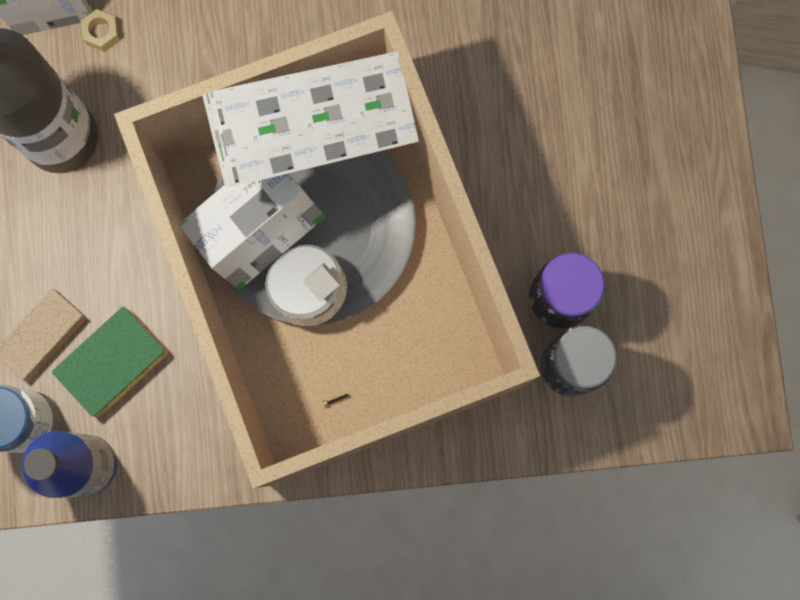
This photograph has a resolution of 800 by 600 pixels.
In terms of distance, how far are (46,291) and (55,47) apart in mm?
285

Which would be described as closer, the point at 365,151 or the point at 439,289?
the point at 365,151

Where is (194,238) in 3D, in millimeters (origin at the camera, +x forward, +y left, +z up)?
(1308, 216, 65)

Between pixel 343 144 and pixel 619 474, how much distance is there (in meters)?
1.010

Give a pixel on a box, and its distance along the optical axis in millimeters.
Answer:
[250, 226], 1295 millimeters

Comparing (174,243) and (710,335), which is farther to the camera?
(710,335)

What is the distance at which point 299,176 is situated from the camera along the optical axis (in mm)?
1415

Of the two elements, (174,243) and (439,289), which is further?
(439,289)

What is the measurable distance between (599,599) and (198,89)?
1.164 metres

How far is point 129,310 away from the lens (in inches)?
54.78

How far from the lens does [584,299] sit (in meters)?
1.302

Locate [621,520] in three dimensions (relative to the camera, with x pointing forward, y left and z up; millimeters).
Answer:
(2044, -363, -361)

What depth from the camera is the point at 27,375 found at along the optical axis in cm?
136.8

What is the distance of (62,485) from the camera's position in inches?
48.43

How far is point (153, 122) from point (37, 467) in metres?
0.366

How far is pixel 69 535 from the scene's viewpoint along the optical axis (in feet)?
6.683

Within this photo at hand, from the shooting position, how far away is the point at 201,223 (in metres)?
1.311

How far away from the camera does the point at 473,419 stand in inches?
54.53
